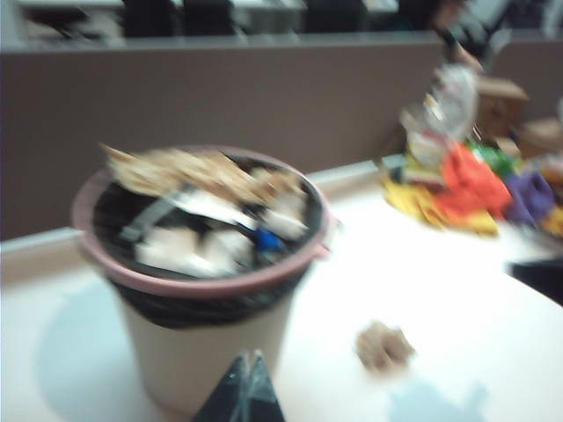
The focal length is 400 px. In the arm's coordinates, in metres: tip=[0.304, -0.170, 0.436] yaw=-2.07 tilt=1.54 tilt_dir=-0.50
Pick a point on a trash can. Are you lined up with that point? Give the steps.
Trash can: pixel (201, 264)
Going straight down, the gripper lands: below the picture
Gap right in the picture: about -0.064 m
Gap up in the picture: about 0.242 m
Picture right, in the arm's axes = (cos(yaw), sin(yaw)) = (cos(-2.07), sin(-2.07)) = (-0.479, -0.878)
Picture up, in the arm's axes = (-sin(yaw), cos(yaw)) = (0.878, -0.479)
Move = gap right * picture right + gap up * picture up = -0.064 * (-0.479, -0.878) + 0.242 * (0.878, -0.479) = (0.243, -0.060) m
Target = tip + move = (0.304, -0.170) + (0.243, -0.060) = (0.547, -0.230) m
Length of the move = sqrt(0.243^2 + (-0.060)^2) = 0.250 m
Lined up (within 0.02 m)? 0.250 >= 0.02, so no
